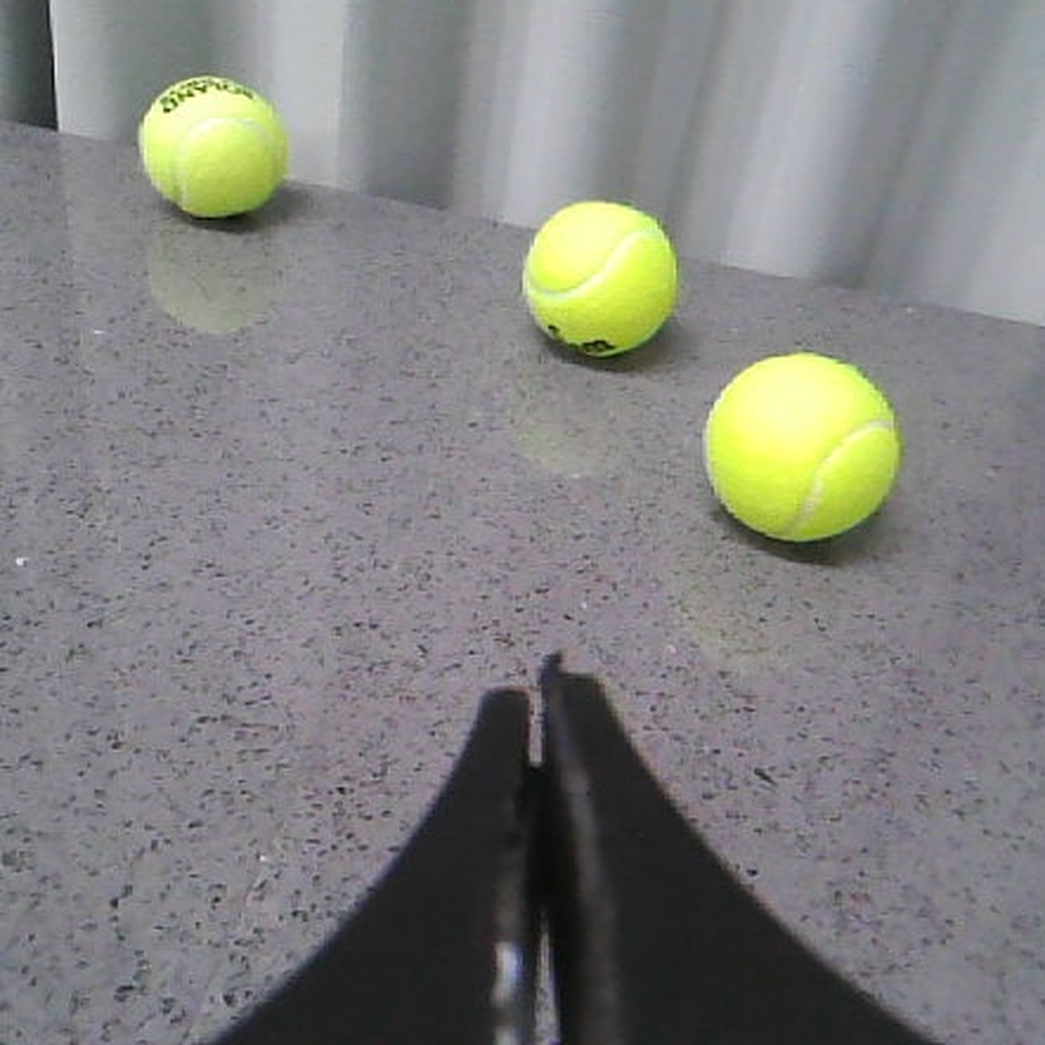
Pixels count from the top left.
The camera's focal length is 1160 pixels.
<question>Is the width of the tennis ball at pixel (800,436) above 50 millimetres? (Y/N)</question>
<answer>Y</answer>
